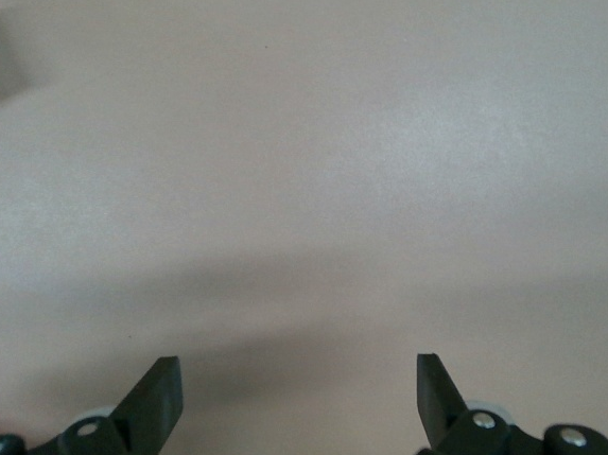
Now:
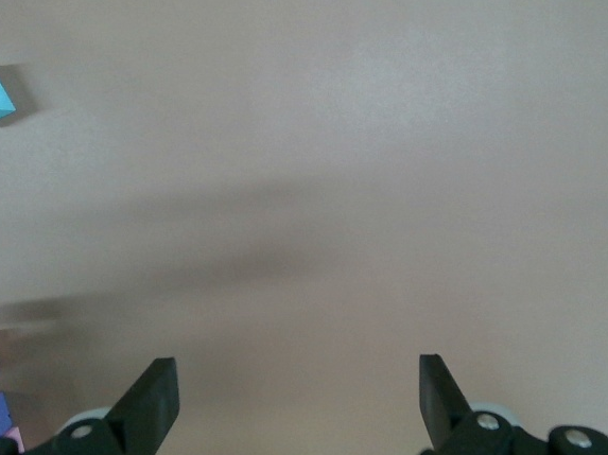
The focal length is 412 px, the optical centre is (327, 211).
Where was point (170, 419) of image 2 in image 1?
on the gripper
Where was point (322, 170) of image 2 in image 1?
[527, 177]
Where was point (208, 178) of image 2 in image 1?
[318, 199]
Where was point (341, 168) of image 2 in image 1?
[561, 172]
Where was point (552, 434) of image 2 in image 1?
on the gripper
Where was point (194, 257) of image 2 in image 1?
[289, 349]
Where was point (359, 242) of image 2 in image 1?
[600, 310]
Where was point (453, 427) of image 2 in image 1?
on the gripper
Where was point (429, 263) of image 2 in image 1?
out of view
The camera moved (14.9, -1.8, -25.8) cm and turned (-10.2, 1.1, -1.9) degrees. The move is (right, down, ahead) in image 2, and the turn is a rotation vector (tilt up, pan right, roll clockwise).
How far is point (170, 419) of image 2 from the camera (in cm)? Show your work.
In image 1: it moves with the camera, so can't triangulate
Depth ≈ 14.9 cm
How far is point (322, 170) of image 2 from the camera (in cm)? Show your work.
In image 1: (527, 177)
Lens distortion: small
Without the rotation = (527, 177) rotated by (10.2, -1.1, 1.9) degrees = (525, 109)
Shift in x = 525 - 322 = 203 px
Pixels from centre = 525 - 327 = 198 px
Depth = (focal length × move right - pixels from centre × move ahead) / shift = (412 × 14.9 - 198 × (-25.8)) / 203 = (6138.8 - (-5108.4)) / 203 = 11247.2 / 203 = 55.4 cm
